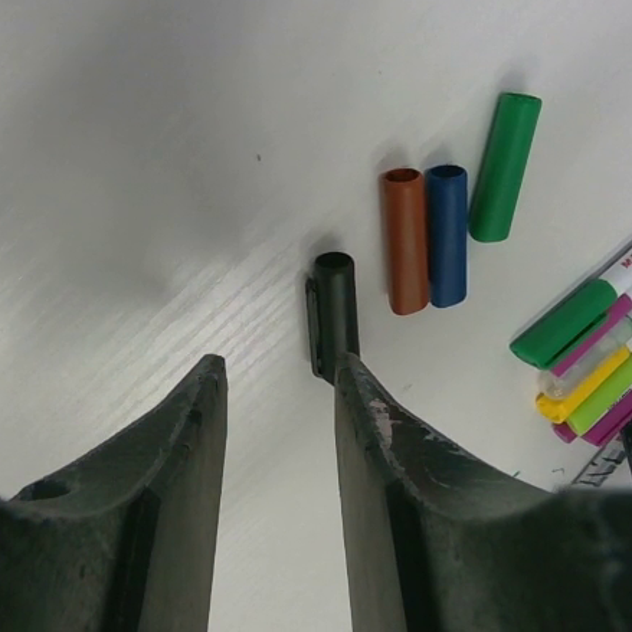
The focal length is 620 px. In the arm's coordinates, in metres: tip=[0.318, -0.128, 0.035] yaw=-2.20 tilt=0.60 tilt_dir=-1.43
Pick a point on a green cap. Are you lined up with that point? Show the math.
Green cap: pixel (508, 146)
Going straight down, the gripper lands at: (239, 317)
Error right in the image ≈ 0.079 m
Error up in the image ≈ 0.040 m
Image right, in the arm's axes = (cos(yaw), sin(yaw)) = (cos(-2.20), sin(-2.20)) = (-0.589, -0.808)
Image up, in the arm's axes = (-sin(yaw), cos(yaw)) = (0.808, -0.589)
Move = error right × image right + error up × image up = 0.079 × (-0.589, -0.808) + 0.040 × (0.808, -0.589) = (-0.014, -0.087) m
Goal = tip + move = (0.318, -0.128) + (-0.014, -0.087) = (0.304, -0.215) m
Length of the move = √((-0.014)² + (-0.087)²) = 0.088 m
Lined up (within 0.02 m)? 0.088 ≥ 0.02, so no
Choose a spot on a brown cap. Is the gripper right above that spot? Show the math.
Brown cap: pixel (402, 179)
Going straight down, the gripper lands at: (239, 317)
Error right in the image ≈ 0.047 m
Error up in the image ≈ 0.033 m
Image right, in the arm's axes = (cos(yaw), sin(yaw)) = (cos(-2.20), sin(-2.20)) = (-0.589, -0.808)
Image up, in the arm's axes = (-sin(yaw), cos(yaw)) = (0.808, -0.589)
Move = error right × image right + error up × image up = 0.047 × (-0.589, -0.808) + 0.033 × (0.808, -0.589) = (-0.001, -0.057) m
Goal = tip + move = (0.318, -0.128) + (-0.001, -0.057) = (0.317, -0.185) m
Length of the move = √((-0.001)² + (-0.057)²) = 0.057 m
Lined up (within 0.02 m)? 0.057 ≥ 0.02, so no
